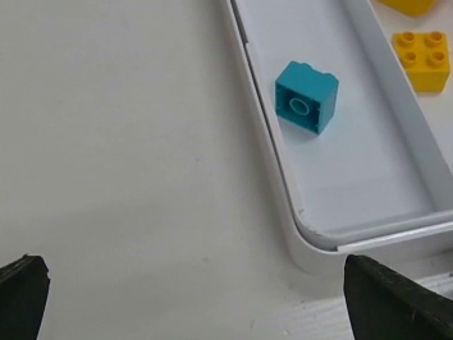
If the big yellow lego near x=421, y=51 were pushed sideways toward the image's nearest edge, would it go left or right? -> right
Which vertical line of a 3x3 composition grid lies farther from the white tray near x=451, y=169: left or right? -> left
